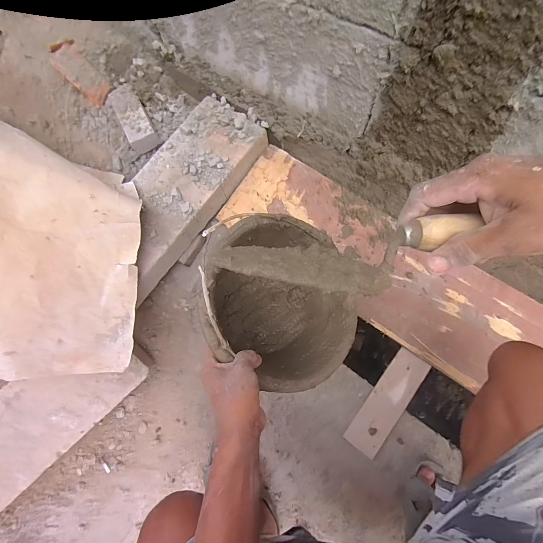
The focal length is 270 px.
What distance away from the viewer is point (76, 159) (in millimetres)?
751

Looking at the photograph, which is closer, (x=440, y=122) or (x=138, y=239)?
(x=440, y=122)

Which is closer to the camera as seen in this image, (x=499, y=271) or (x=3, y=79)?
(x=499, y=271)

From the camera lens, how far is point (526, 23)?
0.313 metres

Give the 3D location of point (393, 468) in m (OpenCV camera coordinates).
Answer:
(0.263, 0.427, 0.594)

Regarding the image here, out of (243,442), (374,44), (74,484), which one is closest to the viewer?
(243,442)

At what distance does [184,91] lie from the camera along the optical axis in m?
0.780

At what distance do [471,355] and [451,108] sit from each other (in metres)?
0.498

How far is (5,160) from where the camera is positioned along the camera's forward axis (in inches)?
20.02

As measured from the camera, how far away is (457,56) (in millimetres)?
374

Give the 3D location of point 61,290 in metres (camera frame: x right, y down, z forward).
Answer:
(-0.400, 0.035, 0.523)

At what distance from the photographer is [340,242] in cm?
67.7

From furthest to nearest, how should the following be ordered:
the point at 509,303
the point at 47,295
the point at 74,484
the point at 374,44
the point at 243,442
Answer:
the point at 74,484
the point at 509,303
the point at 47,295
the point at 374,44
the point at 243,442

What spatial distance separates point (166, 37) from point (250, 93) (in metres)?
0.264

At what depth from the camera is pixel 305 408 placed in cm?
65.9

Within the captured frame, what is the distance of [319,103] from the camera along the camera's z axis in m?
0.572

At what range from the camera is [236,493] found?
265mm

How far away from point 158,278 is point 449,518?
69.3 centimetres

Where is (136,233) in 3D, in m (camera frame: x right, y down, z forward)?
(-0.282, -0.081, 0.576)

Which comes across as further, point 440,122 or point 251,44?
point 251,44

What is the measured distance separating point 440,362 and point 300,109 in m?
0.639

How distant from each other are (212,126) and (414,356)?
73.3 cm

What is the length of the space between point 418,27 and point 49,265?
714mm
